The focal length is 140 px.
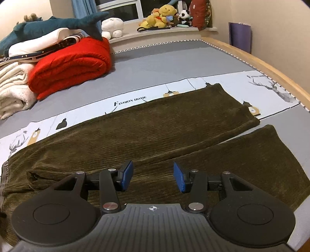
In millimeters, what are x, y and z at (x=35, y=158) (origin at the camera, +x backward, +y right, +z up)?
(-362, -396, -96)

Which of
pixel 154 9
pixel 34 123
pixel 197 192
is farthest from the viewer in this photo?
pixel 154 9

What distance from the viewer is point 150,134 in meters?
0.374

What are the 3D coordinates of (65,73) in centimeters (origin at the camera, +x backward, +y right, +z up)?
(-70.0, -52.7, 33.9)

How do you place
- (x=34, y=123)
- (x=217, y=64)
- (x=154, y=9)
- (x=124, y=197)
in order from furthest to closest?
1. (x=154, y=9)
2. (x=217, y=64)
3. (x=34, y=123)
4. (x=124, y=197)

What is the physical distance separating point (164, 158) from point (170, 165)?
2.1 centimetres

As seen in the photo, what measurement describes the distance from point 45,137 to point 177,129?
50.4cm

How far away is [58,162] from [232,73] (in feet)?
2.584

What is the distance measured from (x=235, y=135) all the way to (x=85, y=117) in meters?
0.504

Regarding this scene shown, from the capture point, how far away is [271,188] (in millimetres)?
211

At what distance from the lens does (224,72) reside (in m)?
0.601

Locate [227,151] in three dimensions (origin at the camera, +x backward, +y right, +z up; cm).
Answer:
(-29.7, 16.9, -4.9)

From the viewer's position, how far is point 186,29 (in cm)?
109.3

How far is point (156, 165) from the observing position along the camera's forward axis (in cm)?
30.0

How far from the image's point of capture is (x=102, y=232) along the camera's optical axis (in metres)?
0.040

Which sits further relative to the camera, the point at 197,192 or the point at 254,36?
the point at 254,36

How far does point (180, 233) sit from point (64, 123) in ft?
1.958

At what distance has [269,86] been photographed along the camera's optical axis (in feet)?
1.545

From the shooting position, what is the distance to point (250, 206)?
1.94 inches

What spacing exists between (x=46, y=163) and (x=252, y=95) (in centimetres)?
74.1

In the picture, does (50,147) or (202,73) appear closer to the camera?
(50,147)

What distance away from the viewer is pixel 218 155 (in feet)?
0.964
